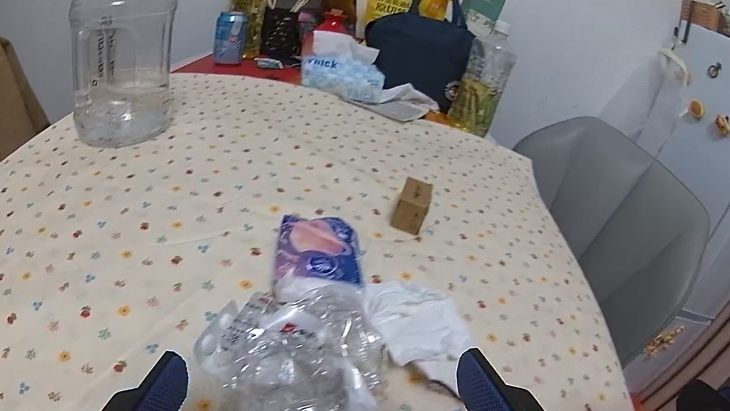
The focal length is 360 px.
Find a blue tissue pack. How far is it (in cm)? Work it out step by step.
Pixel: (318, 255)
Edge pixels: (275, 257), (358, 257)
Span in pixels = 358 - 275 = 83 px
True span ≈ 5.7 cm
Depth = focal length × true span / span in pixels = 360 × 5.7 / 83 = 24.7 cm
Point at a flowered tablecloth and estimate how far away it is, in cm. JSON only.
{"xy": [30, 290], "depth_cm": 18.0}
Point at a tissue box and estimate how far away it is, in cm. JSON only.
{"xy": [344, 74], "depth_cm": 54.0}
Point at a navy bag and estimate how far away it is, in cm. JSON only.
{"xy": [421, 41], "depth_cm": 58.0}
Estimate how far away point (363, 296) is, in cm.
21.9
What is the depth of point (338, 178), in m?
0.35
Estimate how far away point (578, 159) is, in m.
0.58
